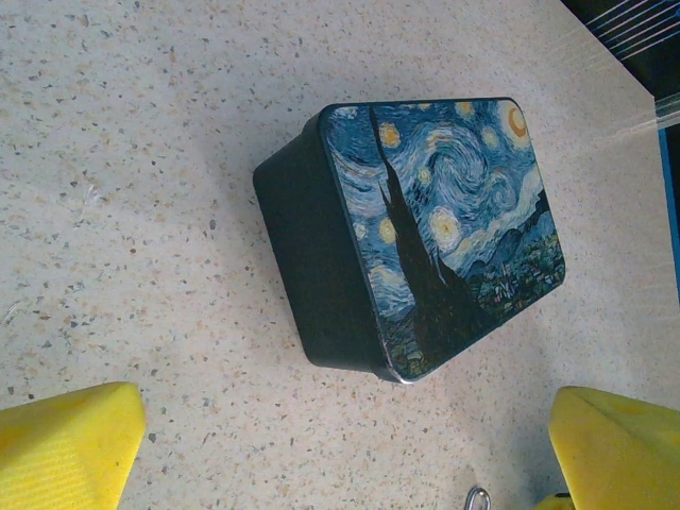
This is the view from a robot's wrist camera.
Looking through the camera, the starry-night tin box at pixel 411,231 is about 19.7cm away.
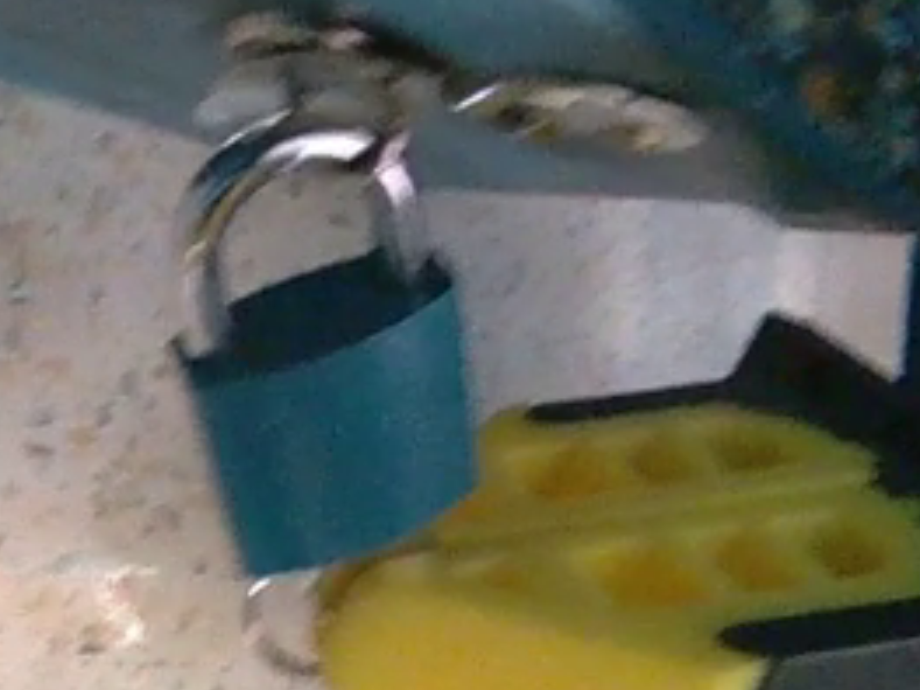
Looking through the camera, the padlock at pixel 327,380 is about 10.8cm away.
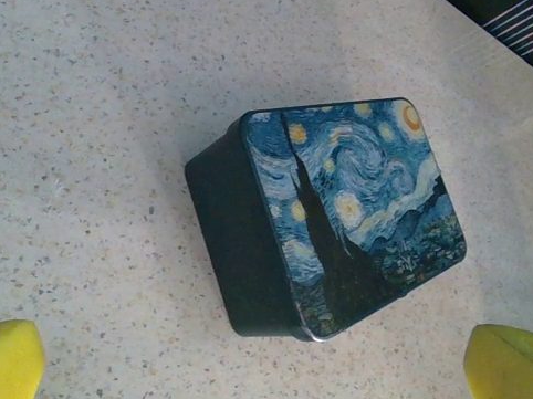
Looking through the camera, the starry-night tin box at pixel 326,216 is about 24.7cm away.
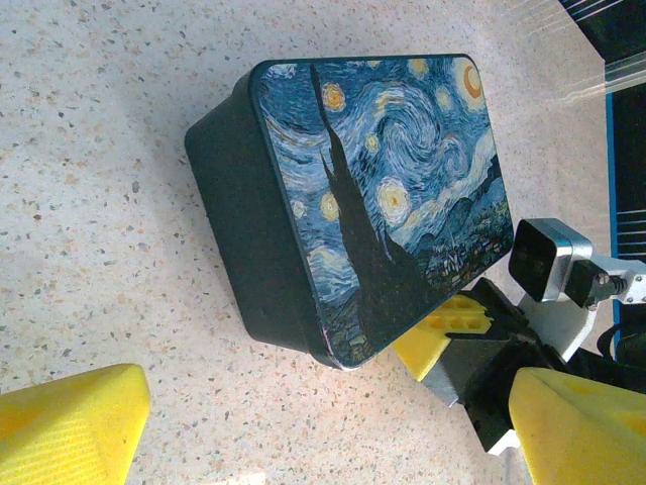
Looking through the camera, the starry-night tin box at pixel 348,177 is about 17.0cm away.
